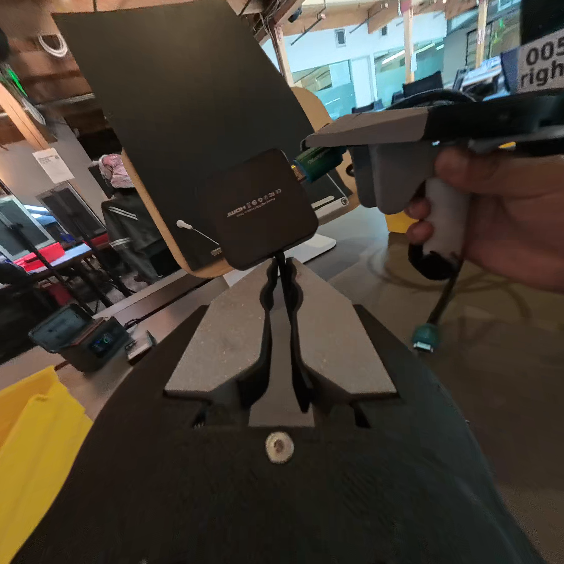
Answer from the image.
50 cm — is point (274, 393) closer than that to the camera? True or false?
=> True
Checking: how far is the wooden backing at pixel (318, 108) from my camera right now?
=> About 41.5 cm
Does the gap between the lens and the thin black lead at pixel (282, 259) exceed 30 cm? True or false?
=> False
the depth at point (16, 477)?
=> About 13.9 cm
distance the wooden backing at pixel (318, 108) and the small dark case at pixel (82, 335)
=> About 53.1 cm
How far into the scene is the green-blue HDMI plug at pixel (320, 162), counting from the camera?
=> About 15.0 cm
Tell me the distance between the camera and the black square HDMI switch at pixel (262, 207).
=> About 13.9 cm
